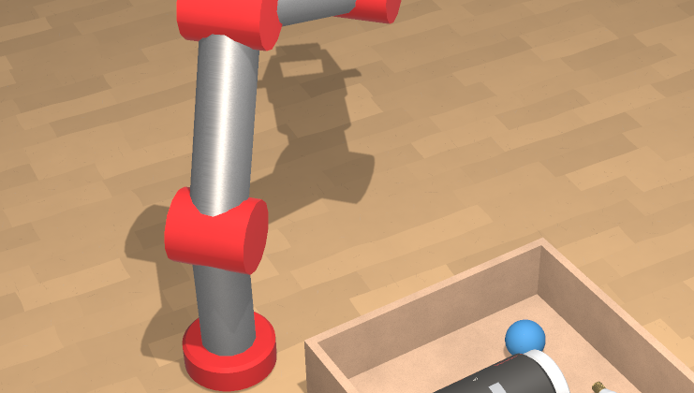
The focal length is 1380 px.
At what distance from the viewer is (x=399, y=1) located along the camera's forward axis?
1.429 meters

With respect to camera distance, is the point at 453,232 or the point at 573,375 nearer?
the point at 573,375

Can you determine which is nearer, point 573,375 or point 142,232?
point 573,375

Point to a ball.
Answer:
(524, 337)

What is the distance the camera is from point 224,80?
129.5cm

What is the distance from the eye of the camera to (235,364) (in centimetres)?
142.6

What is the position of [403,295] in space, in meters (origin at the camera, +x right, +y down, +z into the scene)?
(0.063, 0.111, 1.554)

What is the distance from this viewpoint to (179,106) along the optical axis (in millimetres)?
1855

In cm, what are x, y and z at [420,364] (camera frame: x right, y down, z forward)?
(7.7, 17.8, 146.4)

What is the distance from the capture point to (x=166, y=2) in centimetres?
206.8

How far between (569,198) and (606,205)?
0.146 ft

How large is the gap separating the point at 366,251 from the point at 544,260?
22.1 centimetres

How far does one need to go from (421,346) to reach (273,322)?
16.7cm

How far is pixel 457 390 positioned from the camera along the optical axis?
1.323 m

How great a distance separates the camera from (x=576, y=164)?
173.6cm

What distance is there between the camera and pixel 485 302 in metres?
1.504

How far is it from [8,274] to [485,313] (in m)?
0.548

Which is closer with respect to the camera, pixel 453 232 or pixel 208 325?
pixel 208 325
